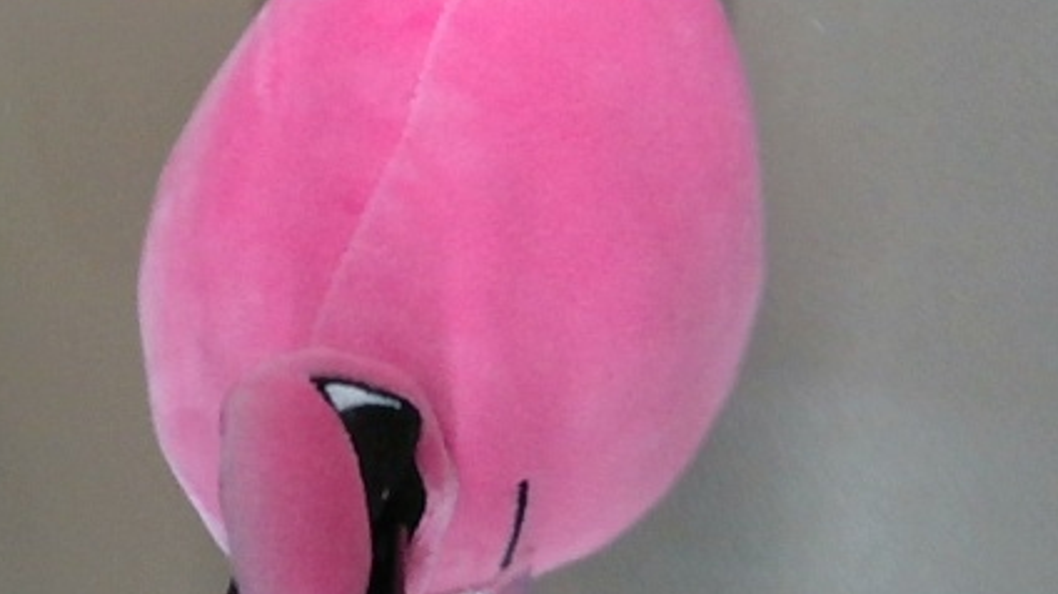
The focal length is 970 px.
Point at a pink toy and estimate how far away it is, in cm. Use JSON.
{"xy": [460, 193], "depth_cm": 18.3}
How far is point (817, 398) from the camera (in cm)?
29.7
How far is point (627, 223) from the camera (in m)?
0.201
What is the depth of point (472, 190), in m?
0.184
